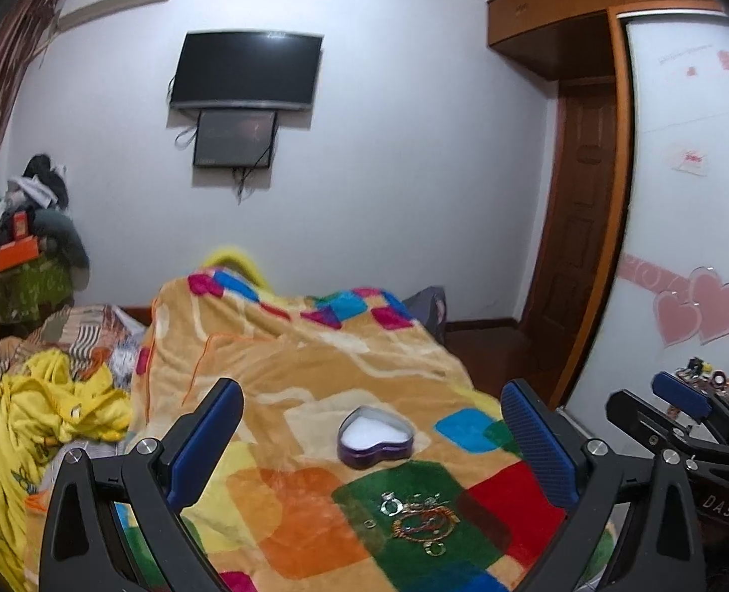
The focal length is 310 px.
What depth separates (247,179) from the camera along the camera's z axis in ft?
4.562

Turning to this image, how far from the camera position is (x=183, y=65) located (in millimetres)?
988

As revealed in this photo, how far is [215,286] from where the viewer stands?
738 mm

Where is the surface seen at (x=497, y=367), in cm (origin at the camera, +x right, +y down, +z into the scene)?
(81.8, 44.7, 175.2)

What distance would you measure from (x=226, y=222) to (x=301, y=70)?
860mm

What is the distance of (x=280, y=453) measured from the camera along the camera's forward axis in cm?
33.0

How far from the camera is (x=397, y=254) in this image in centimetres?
179.7

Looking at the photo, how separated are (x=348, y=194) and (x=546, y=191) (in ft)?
4.893

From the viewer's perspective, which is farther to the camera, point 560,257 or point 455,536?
point 560,257

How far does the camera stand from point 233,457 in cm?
29.8

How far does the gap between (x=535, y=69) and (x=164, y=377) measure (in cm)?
264.5

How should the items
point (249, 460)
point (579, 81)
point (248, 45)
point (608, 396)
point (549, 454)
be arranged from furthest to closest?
point (579, 81)
point (248, 45)
point (608, 396)
point (249, 460)
point (549, 454)

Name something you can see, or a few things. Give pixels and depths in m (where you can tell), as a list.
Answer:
- white wardrobe (696, 221)
- purple heart-shaped box (376, 445): 0.349 m
- colourful patchwork blanket (320, 371): 0.515 m

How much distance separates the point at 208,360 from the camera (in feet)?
1.919

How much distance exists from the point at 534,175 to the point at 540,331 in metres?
1.162

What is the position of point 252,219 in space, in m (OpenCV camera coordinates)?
(-0.572, -0.392, 1.474)

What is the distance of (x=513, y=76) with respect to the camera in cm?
156.8

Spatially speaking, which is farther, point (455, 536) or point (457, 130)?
point (457, 130)
